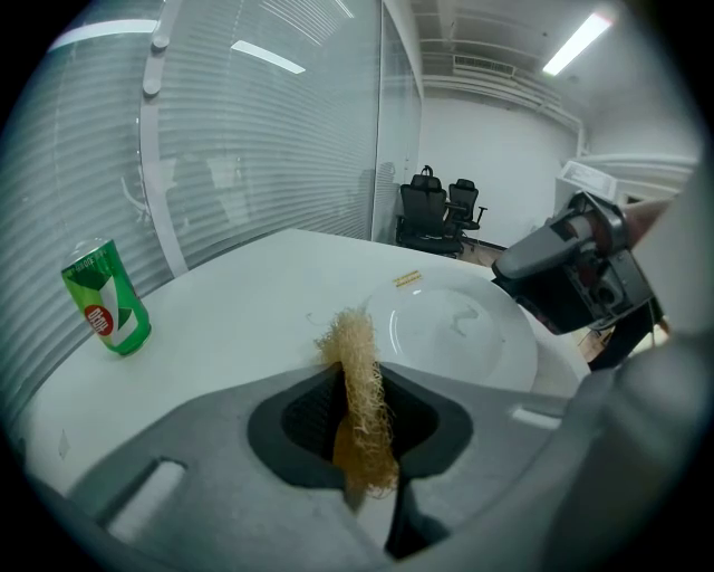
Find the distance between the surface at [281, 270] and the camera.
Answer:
24.9 cm
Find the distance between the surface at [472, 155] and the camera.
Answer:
210.3 cm
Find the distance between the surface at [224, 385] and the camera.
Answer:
10.1 cm
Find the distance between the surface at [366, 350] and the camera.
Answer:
9.1 cm
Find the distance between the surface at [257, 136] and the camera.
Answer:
29.8 cm
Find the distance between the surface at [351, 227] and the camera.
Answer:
91.3 cm
